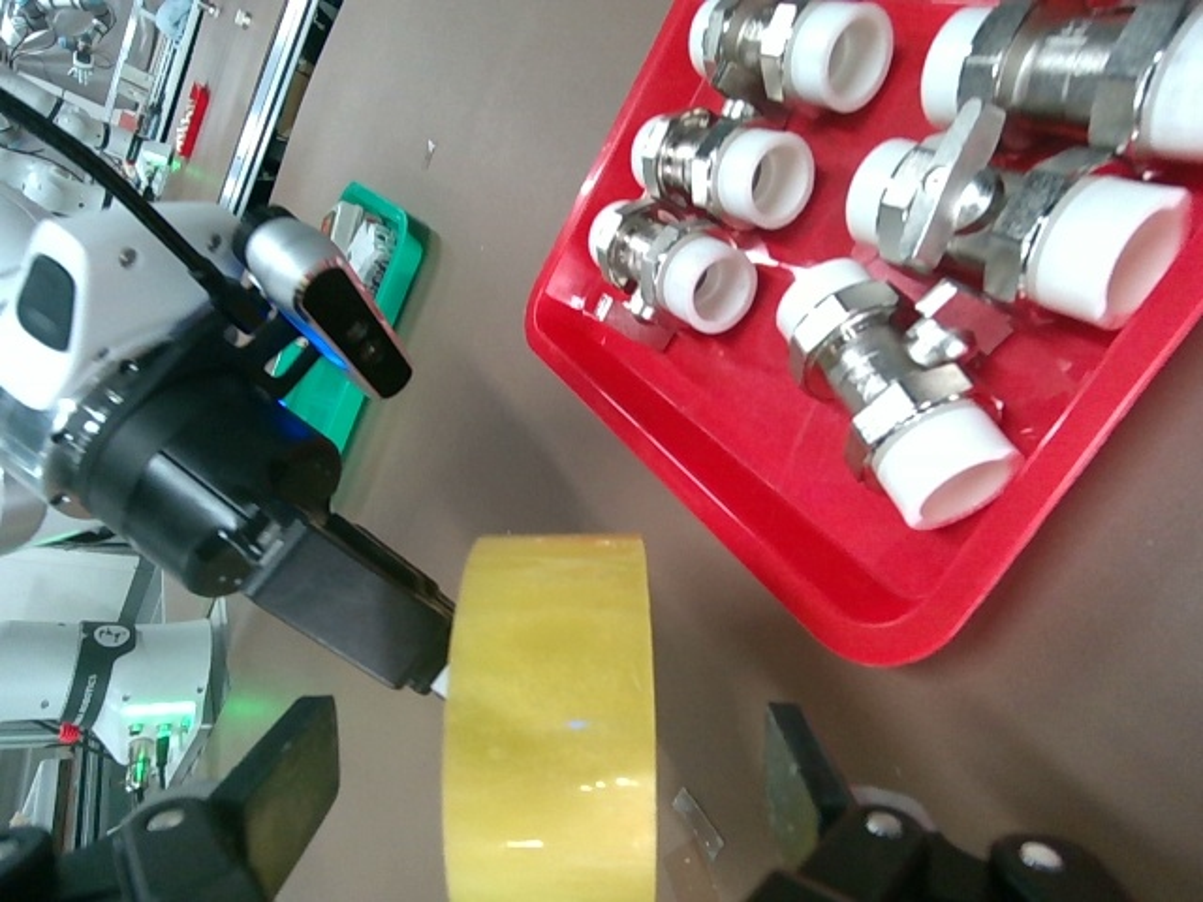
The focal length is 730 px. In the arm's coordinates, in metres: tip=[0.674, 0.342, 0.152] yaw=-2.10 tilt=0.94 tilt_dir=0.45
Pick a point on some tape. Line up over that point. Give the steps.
Tape: pixel (549, 715)
Spot straight below the gripper: (567, 718)
Gap right in the picture ≈ -0.004 m
Gap up in the picture ≈ 0.001 m
Picture right, in the arm's axes = (cos(yaw), sin(yaw)) = (cos(-2.10), sin(-2.10)) = (-0.505, -0.863)
Picture up, in the arm's axes = (-sin(yaw), cos(yaw)) = (0.863, -0.505)
Move = gap right × picture right + gap up × picture up = -0.004 × (-0.505, -0.863) + 0.001 × (0.863, -0.505) = (0.003, 0.003) m
Goal = tip + move = (0.674, 0.342) + (0.003, 0.003) = (0.677, 0.345) m
Length of the move = √(0.003² + 0.003²) = 0.004 m
Already lined up (within 0.02 m)? 0.004 < 0.02, so yes
